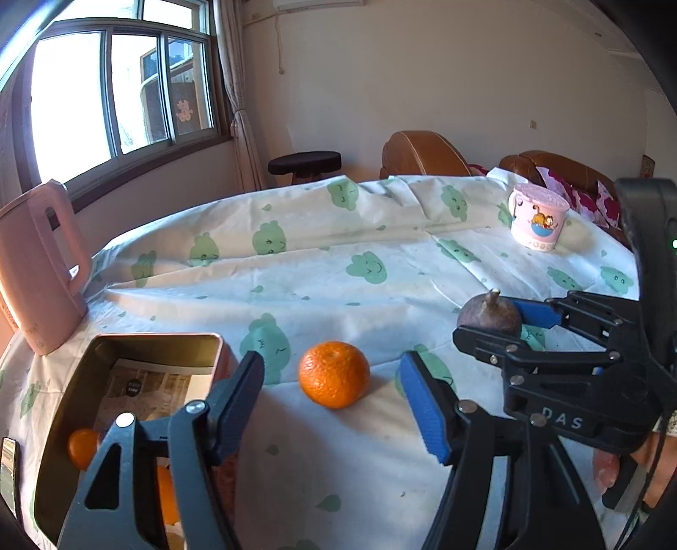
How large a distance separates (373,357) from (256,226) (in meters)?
0.232

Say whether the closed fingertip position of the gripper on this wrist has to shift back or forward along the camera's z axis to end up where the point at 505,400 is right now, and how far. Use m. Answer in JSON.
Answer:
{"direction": "back", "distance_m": 0.042}

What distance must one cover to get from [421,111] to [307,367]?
2.504 m

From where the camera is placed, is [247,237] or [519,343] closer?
[519,343]

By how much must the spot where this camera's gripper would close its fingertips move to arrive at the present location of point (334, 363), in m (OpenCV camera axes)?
(0.002, 0.010, 0.024)

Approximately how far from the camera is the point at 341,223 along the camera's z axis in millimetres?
338

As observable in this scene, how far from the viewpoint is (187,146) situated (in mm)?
1355

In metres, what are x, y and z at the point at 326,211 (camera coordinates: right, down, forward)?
(-0.006, -0.107, 0.342)

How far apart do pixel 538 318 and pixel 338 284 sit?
194 mm

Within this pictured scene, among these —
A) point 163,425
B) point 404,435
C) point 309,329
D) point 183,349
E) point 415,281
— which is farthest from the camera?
point 415,281

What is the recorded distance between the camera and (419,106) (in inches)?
71.26

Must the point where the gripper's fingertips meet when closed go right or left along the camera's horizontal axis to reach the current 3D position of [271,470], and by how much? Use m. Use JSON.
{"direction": "left", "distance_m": 0.037}

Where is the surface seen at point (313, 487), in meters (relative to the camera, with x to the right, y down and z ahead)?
(-0.010, 0.116, 0.119)

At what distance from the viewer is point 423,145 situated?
1148mm

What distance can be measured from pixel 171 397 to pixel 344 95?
2483mm

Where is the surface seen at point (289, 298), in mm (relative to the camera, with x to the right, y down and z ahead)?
(-42, 9, 257)

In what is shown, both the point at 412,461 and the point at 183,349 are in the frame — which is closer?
the point at 412,461

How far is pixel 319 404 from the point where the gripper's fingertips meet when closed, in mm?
56

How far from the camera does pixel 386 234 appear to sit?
340 millimetres

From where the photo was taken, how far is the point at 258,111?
1.971 metres

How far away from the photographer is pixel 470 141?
1.921 meters

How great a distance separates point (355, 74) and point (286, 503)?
258.0cm

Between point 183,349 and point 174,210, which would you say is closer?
point 183,349

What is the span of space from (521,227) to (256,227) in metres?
0.397

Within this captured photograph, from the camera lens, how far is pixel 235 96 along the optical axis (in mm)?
1596

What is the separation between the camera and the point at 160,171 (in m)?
1.166

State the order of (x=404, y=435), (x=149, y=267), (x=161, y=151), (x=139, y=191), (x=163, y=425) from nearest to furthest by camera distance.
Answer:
(x=163, y=425), (x=404, y=435), (x=149, y=267), (x=139, y=191), (x=161, y=151)
